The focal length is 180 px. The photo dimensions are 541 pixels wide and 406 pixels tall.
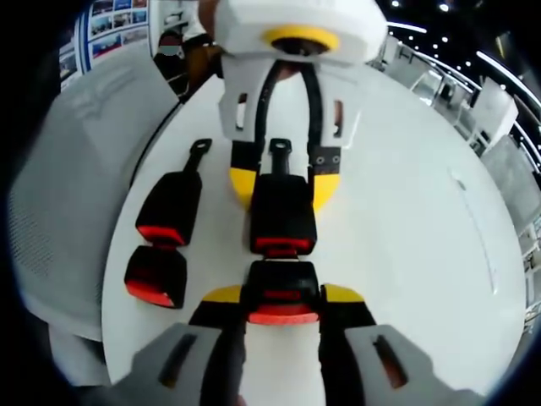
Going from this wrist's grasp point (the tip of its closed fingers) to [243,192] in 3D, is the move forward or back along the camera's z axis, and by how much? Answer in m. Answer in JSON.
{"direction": "forward", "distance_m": 0.021}

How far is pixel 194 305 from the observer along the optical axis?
0.118 m

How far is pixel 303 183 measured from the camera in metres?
0.161

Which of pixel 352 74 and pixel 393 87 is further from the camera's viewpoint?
pixel 393 87

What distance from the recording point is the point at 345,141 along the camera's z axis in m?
0.117

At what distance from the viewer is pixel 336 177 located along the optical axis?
135mm

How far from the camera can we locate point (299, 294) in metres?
0.105

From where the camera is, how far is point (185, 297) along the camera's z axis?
4.73 inches

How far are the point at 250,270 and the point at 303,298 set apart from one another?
0.043m

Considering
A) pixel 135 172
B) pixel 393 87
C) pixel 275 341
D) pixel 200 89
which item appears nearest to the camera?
pixel 275 341

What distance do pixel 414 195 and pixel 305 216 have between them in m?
0.189

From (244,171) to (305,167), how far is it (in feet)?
0.321

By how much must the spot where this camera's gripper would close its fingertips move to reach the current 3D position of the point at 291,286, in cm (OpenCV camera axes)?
(0.6, -1.0, -1.7)

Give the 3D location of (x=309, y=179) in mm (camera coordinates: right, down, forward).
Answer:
(28, -23, 146)

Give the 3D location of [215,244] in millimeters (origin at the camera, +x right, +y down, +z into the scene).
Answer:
(-54, 33, 149)

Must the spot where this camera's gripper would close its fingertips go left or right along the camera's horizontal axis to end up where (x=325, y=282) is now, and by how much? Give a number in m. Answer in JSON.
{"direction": "right", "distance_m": 0.037}

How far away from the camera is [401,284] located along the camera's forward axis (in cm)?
13.4

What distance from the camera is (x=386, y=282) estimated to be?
13.6cm

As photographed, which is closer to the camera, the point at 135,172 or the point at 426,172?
the point at 135,172

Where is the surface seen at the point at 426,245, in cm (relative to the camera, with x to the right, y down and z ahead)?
(18.4, 4.7, 15.9)

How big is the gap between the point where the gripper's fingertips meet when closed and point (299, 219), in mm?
55

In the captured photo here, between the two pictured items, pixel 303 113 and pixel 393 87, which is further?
pixel 393 87

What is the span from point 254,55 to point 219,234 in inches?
5.59

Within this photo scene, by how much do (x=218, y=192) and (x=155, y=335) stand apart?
0.156m

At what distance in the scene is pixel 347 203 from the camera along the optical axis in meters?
0.183

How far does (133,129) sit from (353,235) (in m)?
0.334

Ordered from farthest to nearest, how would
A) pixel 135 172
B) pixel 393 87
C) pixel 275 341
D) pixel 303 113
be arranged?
pixel 393 87 → pixel 303 113 → pixel 135 172 → pixel 275 341
